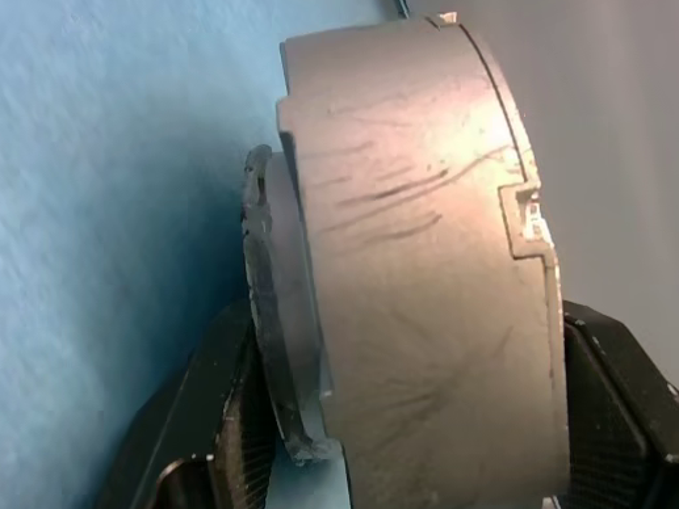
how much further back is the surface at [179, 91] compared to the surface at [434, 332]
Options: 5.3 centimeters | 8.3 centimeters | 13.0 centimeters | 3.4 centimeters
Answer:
5.3 centimeters
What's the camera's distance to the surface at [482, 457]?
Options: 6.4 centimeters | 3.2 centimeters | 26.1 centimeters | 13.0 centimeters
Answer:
6.4 centimeters
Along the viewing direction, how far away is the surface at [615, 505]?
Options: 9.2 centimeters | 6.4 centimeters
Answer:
6.4 centimeters
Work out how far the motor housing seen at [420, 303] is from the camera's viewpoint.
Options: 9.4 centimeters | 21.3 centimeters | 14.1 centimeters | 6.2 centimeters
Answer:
6.2 centimeters
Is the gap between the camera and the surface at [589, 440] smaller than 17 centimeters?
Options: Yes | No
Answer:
Yes
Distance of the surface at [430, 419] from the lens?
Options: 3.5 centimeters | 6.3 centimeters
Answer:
6.3 centimeters
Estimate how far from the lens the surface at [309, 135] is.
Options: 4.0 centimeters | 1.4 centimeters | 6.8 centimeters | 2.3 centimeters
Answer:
6.8 centimeters
